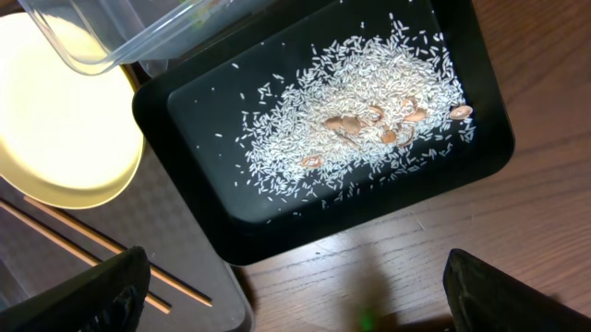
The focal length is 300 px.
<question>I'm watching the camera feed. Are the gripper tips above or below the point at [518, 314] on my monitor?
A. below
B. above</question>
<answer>B</answer>
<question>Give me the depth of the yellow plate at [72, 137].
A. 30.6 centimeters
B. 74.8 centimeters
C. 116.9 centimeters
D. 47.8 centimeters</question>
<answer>A</answer>
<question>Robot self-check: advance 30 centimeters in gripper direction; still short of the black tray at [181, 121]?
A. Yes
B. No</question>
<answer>B</answer>
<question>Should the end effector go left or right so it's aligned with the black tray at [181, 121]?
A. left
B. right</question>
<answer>A</answer>
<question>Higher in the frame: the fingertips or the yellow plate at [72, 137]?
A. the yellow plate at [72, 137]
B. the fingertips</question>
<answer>A</answer>
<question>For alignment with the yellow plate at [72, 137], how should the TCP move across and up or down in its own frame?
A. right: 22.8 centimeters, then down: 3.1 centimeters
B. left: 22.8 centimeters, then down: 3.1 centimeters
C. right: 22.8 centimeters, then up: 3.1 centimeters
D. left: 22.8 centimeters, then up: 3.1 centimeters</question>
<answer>B</answer>
